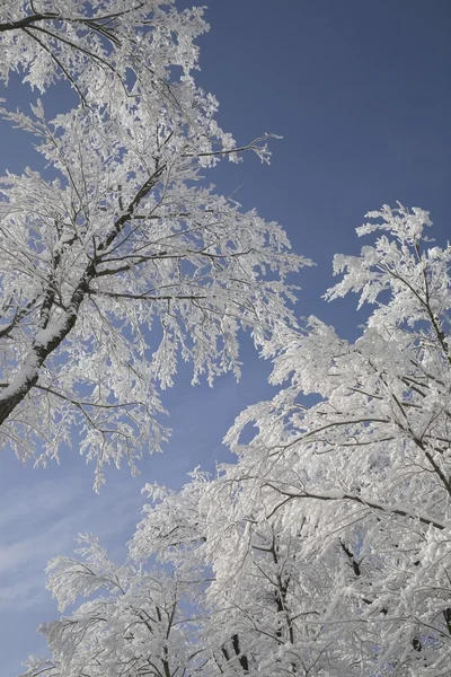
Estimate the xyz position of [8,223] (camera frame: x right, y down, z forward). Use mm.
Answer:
(-2661, -1403, 5656)

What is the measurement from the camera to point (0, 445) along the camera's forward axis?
687 cm

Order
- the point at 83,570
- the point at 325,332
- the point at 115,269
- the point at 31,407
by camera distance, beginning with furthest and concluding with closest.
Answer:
the point at 83,570 > the point at 31,407 > the point at 115,269 > the point at 325,332

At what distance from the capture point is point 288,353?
482 centimetres

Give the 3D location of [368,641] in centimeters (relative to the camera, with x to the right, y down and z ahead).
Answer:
(177, 375, 572)

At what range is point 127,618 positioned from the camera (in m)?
7.11

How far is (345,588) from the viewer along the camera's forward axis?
14.4 feet

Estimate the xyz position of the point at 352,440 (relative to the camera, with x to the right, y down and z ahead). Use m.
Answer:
(1.38, 1.11, 5.03)

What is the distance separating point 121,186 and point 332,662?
7.09m

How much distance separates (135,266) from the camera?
5621 mm

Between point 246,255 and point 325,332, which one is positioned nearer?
point 325,332

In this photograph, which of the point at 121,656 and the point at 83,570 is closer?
the point at 121,656

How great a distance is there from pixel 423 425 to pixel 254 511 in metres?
2.38

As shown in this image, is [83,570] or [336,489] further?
[83,570]

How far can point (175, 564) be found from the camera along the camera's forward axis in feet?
32.2

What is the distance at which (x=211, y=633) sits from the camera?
22.4ft

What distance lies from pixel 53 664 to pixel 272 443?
22.5ft

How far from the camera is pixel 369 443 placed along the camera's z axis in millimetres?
4758

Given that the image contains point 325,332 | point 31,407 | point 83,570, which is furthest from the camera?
point 83,570

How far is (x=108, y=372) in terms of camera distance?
7363 mm

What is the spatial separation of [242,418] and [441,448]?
2064mm

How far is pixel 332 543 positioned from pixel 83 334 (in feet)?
14.9

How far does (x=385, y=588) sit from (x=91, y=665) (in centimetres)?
593
